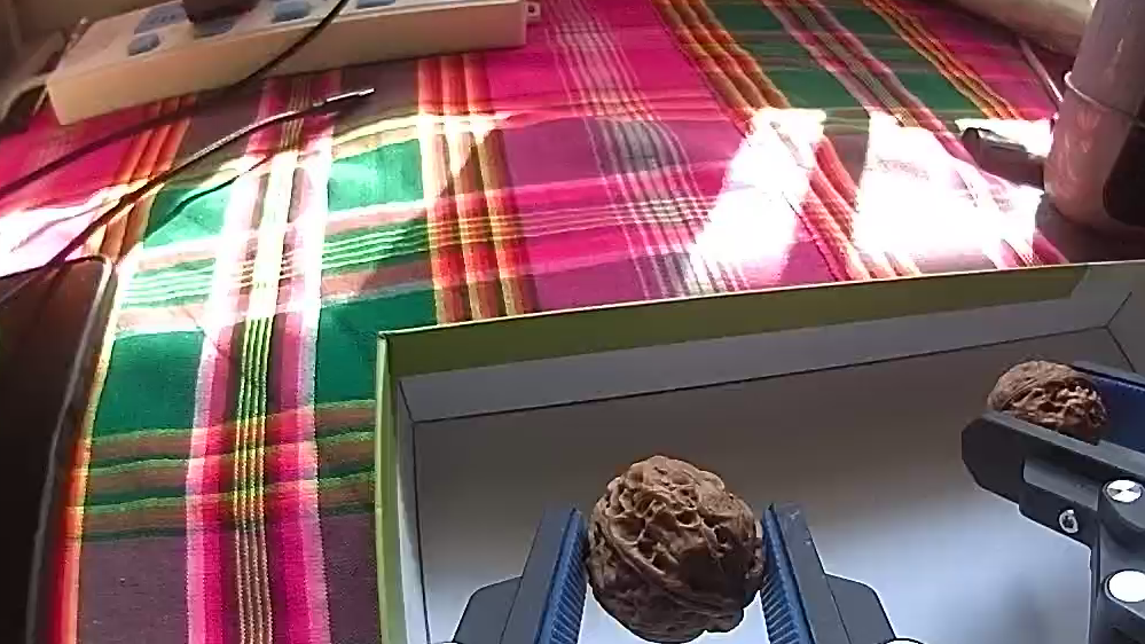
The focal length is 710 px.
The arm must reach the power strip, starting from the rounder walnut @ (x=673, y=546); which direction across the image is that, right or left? left
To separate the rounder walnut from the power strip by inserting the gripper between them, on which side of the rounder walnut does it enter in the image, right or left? left
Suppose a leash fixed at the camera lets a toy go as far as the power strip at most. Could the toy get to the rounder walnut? yes
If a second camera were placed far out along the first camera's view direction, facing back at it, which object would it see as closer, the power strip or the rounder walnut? the power strip
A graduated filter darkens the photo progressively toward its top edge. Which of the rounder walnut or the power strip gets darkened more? the power strip
